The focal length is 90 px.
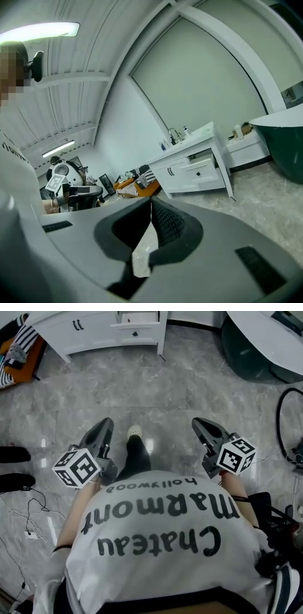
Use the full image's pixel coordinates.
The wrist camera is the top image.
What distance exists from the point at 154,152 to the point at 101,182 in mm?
3334

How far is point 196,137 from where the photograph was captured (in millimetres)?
863

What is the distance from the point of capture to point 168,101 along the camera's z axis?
1413mm

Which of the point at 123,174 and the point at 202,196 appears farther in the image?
the point at 123,174

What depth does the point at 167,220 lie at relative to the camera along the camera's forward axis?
0.072 m

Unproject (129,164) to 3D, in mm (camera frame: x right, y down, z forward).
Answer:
(-683, 421, 2764)

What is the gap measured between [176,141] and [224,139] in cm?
71.9

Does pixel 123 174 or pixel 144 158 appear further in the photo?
pixel 123 174

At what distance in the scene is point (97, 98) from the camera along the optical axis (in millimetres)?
2032

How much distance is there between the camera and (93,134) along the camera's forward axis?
3462 millimetres

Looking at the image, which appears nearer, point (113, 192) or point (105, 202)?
point (105, 202)

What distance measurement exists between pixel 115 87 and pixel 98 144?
3.060 m

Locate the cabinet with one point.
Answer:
[184, 168]

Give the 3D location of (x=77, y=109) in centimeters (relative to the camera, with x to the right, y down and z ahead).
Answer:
(-200.8, -113.1, 188.6)

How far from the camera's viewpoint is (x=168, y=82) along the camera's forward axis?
1.254m

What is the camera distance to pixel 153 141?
5.767 feet

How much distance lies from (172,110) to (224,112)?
2.691 feet

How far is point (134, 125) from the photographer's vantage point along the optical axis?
1921 mm
